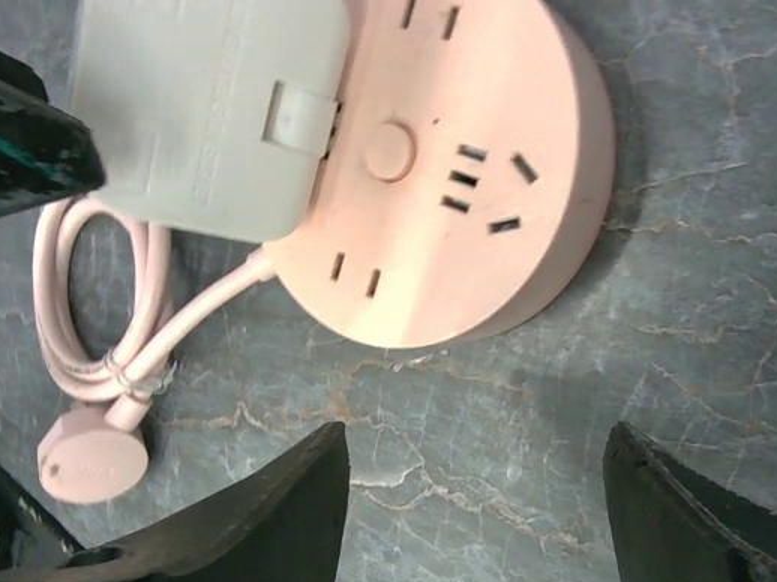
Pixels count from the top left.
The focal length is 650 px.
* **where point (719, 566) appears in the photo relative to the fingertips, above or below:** Below
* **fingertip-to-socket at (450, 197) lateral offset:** Left by 6 mm
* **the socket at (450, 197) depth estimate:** 158 mm
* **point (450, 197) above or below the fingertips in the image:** Above
